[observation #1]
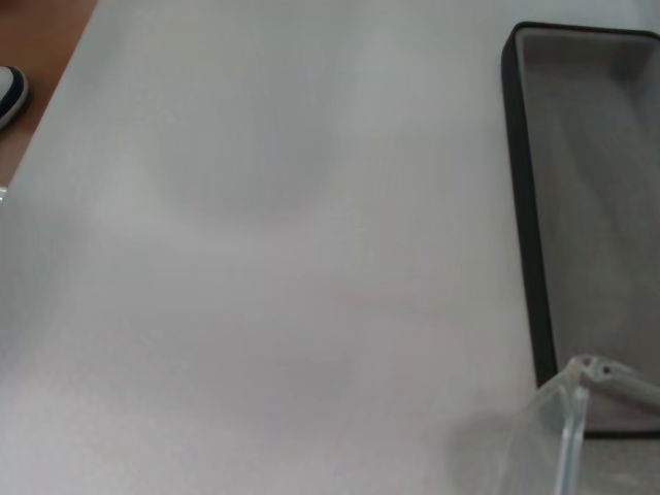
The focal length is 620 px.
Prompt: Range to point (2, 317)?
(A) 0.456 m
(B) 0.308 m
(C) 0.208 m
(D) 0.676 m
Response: C

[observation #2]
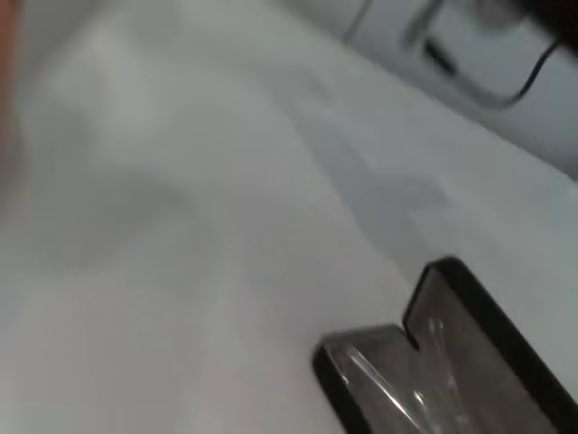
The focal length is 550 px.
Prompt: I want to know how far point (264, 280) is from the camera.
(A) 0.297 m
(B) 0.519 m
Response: A

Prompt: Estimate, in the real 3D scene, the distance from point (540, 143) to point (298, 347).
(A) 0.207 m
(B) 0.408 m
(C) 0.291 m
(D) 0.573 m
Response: D

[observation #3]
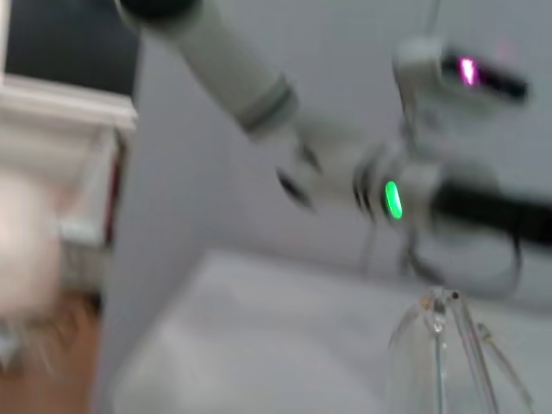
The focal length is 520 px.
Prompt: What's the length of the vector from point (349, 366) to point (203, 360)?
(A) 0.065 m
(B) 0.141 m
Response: B

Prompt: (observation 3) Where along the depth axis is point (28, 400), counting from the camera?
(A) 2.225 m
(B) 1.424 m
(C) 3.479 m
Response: B

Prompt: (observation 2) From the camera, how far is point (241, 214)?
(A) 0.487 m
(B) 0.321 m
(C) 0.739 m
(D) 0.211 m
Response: B

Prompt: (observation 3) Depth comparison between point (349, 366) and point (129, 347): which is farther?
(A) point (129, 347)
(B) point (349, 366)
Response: A

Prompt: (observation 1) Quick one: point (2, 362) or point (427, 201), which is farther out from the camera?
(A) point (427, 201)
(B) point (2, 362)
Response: A

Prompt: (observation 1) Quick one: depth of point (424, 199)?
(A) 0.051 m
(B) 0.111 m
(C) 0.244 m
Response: C

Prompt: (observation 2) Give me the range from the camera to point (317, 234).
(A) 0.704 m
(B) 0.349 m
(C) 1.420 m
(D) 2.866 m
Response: B

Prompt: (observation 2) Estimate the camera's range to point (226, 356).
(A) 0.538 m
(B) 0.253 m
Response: B

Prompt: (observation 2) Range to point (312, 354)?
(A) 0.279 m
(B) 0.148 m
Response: A

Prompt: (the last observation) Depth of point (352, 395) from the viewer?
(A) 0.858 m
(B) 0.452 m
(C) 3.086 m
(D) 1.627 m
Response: B

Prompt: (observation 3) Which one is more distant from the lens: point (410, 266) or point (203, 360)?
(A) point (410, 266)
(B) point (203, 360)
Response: A

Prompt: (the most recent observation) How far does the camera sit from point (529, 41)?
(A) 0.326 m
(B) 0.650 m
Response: B

